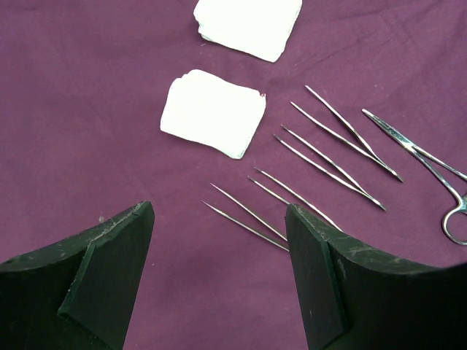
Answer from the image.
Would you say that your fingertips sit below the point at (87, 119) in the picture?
Yes.

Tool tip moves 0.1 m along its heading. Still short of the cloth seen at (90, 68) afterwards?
Yes

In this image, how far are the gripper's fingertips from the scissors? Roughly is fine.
Close to 0.16 m.

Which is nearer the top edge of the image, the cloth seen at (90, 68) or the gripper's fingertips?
The cloth seen at (90, 68) is closer to the top edge than the gripper's fingertips.

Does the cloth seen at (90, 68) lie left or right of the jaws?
It's left for the cloth seen at (90, 68).

